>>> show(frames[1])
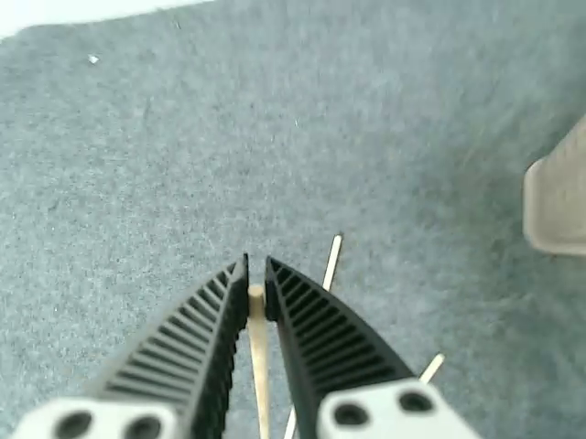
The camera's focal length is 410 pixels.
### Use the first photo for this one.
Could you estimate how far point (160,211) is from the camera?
15.0 in

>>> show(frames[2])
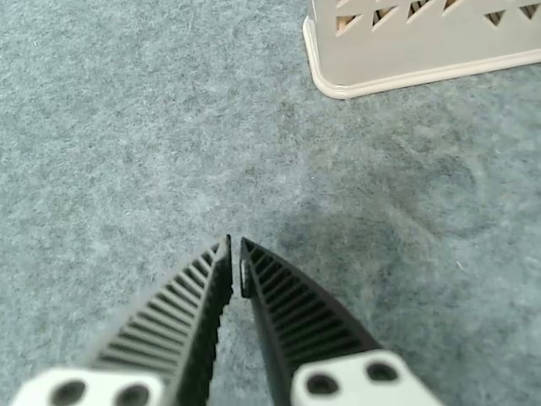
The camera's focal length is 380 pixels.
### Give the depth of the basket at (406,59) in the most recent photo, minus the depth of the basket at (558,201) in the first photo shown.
-3.5 in

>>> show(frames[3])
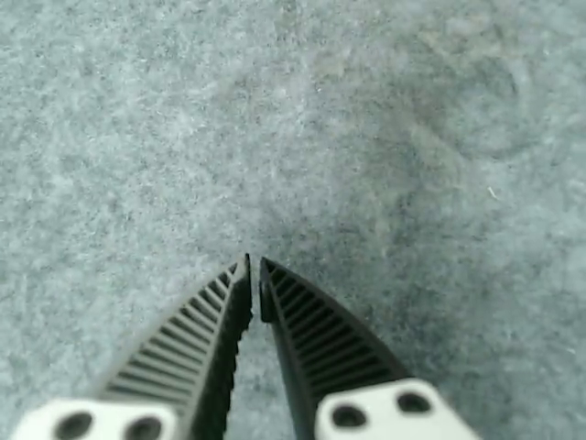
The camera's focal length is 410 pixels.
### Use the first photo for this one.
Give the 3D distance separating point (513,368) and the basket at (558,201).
4.7 in

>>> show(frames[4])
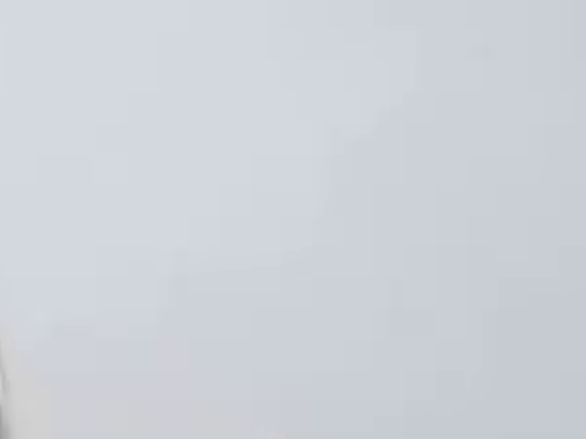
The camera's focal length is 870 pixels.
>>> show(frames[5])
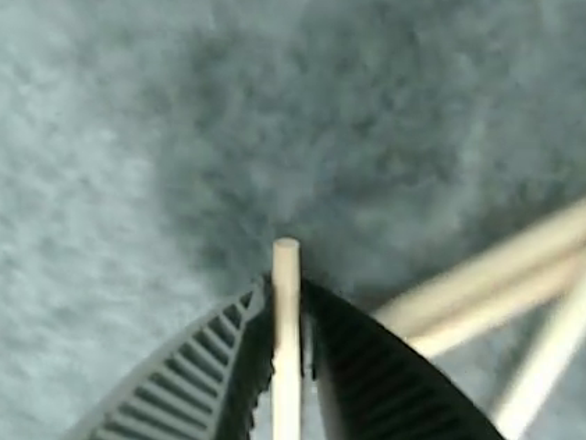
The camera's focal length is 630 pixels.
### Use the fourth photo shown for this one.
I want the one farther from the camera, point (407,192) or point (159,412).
point (159,412)

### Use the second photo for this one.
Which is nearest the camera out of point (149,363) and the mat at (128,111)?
point (149,363)

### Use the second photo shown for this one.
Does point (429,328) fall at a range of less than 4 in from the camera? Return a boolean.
false

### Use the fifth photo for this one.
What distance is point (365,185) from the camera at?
4.2 in

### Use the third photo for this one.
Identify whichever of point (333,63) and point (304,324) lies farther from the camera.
point (333,63)

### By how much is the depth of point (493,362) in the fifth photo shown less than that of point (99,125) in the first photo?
11.9 in

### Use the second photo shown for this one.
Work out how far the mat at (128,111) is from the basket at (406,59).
6.2 in

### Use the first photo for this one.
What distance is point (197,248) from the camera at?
14.3 in

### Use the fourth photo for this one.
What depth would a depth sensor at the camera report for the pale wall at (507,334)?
20.0 in

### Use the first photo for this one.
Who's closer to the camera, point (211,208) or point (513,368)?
point (513,368)

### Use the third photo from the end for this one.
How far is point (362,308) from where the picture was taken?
5.9 in

